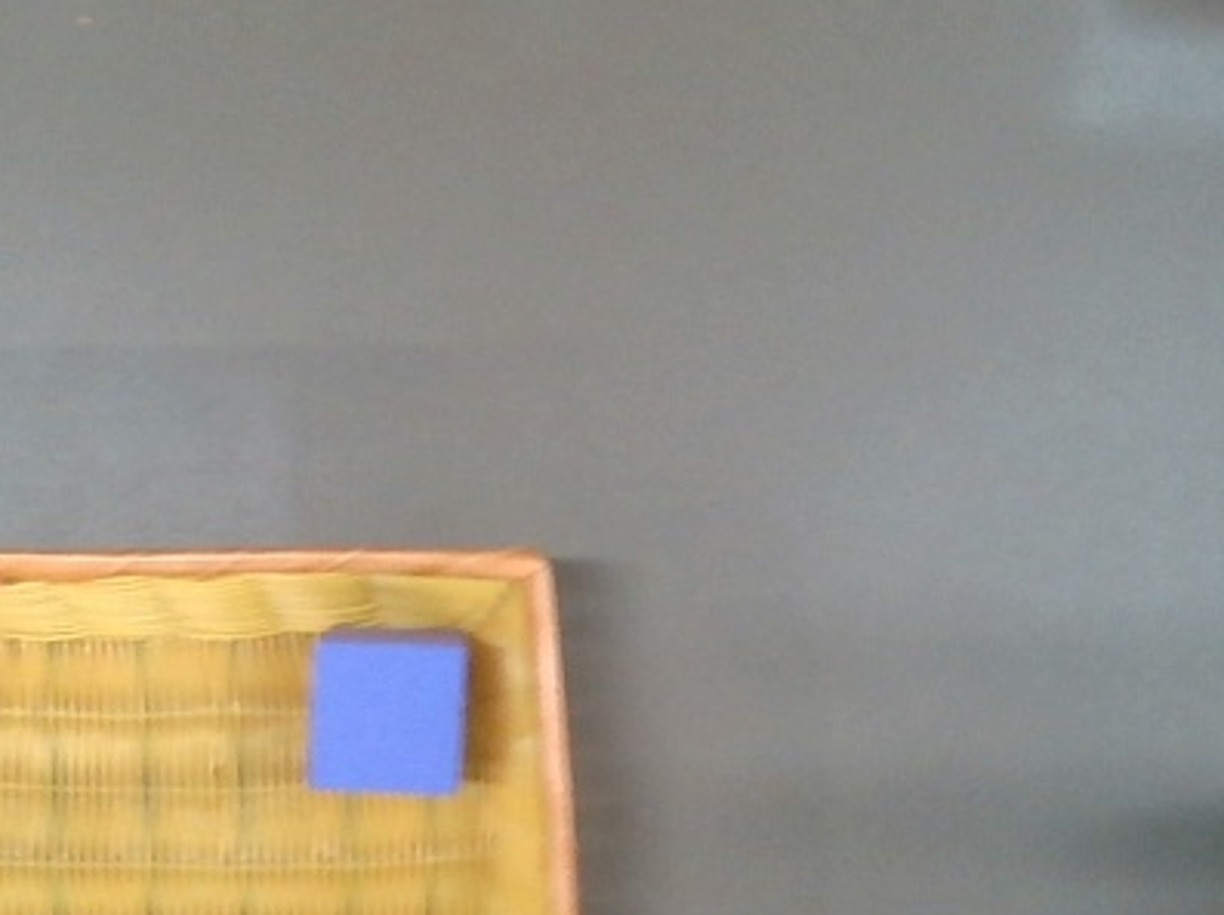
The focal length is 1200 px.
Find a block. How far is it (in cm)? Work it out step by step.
Location: (386, 688)
Edge pixels: (385, 789), (391, 632)
Size in the image = √((391 − 385)² + (789 − 632)²) = 157 px
Real size ≈ 6.2 cm
Depth = focal length × real size / size in the image = 1200 × 6.2 / 157 = 47.4 cm
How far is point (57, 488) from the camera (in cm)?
54.5
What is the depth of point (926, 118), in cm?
54.0
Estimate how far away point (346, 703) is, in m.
0.475
